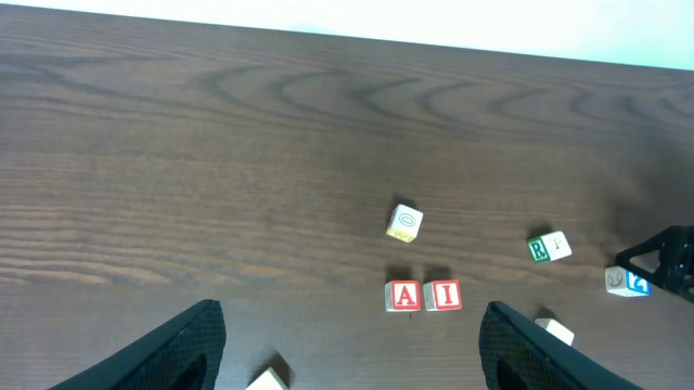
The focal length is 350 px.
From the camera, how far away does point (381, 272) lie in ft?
1.31

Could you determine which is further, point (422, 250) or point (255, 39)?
point (255, 39)

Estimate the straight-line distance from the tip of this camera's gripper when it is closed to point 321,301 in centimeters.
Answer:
29.9

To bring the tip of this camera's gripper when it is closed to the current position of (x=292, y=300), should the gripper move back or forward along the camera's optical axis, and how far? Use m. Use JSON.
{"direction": "forward", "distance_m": 0.281}

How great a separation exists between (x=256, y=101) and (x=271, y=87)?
0.03 metres

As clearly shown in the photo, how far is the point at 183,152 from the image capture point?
1.367 ft

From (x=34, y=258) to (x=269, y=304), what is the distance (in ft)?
0.80

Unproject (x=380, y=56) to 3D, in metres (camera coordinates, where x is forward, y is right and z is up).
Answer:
(0.508, 0.043, 0.200)

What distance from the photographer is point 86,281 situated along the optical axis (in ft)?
1.16

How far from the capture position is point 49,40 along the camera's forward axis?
1.450 ft

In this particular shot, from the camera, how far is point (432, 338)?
1.259 feet

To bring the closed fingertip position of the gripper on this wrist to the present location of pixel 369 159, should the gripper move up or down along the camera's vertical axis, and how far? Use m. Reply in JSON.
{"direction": "up", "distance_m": 0.079}

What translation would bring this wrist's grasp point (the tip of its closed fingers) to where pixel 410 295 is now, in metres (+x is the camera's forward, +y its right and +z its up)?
(0.271, 0.064, -0.070)

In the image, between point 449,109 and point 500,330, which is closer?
point 500,330

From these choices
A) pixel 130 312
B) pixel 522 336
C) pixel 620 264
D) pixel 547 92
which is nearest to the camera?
pixel 522 336

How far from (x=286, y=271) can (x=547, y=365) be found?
34.3 centimetres

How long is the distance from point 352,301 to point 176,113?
311mm

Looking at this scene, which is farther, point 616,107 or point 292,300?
point 616,107

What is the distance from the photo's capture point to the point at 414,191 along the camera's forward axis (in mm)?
442

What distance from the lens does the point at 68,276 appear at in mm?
354

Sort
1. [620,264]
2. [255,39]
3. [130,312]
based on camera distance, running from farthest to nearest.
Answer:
[255,39] > [620,264] > [130,312]

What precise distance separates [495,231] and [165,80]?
18.03 inches

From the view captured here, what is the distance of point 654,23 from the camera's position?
508mm

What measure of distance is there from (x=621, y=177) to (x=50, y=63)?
77.2 centimetres

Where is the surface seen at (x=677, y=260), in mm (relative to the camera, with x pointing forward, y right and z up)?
(332, 311, -62)

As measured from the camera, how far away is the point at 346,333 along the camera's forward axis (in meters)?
0.37

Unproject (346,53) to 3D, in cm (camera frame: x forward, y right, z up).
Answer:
(50.1, -0.5, 20.2)
